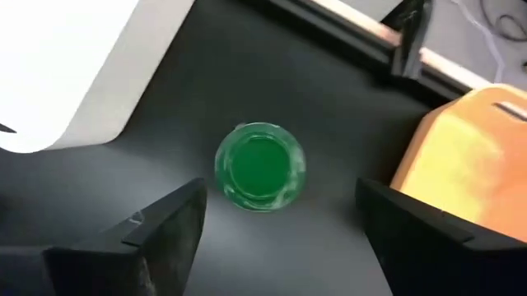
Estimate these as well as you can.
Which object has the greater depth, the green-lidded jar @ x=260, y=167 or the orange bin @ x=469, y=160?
orange bin
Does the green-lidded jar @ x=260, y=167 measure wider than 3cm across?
yes
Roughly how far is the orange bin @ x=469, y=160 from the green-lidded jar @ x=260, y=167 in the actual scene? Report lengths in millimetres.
221
